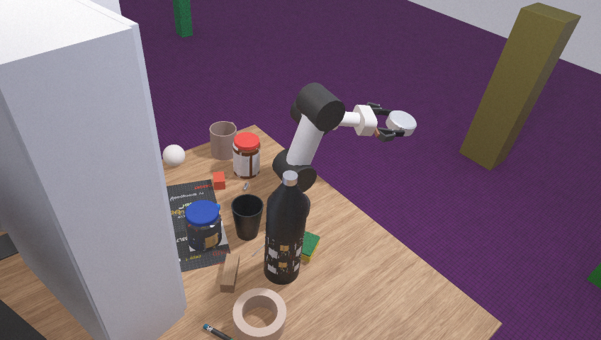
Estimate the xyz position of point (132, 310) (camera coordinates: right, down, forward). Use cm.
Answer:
(-30.3, 25.4, 72.7)

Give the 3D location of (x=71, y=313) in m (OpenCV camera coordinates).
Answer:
(-0.482, 0.303, 0.849)

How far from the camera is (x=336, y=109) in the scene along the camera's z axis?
0.938 metres

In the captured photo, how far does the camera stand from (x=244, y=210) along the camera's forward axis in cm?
106.9

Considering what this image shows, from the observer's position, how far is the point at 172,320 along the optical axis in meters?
0.854

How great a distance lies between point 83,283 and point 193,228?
1.179 ft

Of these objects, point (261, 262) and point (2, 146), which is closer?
point (2, 146)

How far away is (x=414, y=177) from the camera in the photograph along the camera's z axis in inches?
97.36

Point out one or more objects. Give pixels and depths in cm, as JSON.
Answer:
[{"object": "bottle", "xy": [285, 230], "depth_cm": 83.9}, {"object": "block", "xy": [229, 273], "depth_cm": 93.8}, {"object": "ball", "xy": [173, 155], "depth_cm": 121.5}]

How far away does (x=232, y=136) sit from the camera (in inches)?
49.57

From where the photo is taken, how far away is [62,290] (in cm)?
77.8

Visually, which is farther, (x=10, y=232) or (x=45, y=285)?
(x=45, y=285)

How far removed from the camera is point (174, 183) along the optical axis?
119.9 centimetres

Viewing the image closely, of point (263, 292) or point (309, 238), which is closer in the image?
point (263, 292)

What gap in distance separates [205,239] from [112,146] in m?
0.500

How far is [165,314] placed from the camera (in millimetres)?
820

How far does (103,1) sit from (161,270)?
521 mm

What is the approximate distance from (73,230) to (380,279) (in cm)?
71.1
